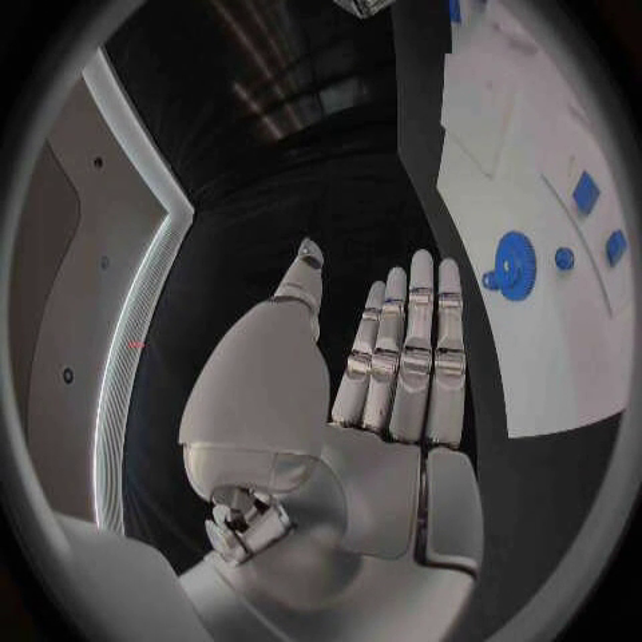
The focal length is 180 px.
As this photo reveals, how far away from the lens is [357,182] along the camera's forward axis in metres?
0.951

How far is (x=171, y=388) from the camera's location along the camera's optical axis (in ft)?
2.584

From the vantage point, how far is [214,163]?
1060 mm

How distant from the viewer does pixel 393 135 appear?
0.909m

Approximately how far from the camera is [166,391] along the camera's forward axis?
2.593 feet

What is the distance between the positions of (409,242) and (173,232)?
1.781 m

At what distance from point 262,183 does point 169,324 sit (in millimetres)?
1046

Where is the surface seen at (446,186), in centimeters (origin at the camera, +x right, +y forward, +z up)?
(23.8, 26.7, 20.9)

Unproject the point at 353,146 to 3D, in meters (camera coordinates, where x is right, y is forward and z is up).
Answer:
(0.215, 1.028, 0.971)

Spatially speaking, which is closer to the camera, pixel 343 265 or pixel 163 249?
pixel 343 265

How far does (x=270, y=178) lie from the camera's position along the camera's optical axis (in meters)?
1.182

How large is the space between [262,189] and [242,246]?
0.450 m

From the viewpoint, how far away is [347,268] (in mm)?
769

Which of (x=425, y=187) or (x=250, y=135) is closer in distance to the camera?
(x=425, y=187)

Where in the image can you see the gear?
[514, 262]

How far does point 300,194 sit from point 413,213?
0.674m

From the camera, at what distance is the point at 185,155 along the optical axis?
942 mm

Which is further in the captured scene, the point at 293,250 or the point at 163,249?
the point at 163,249
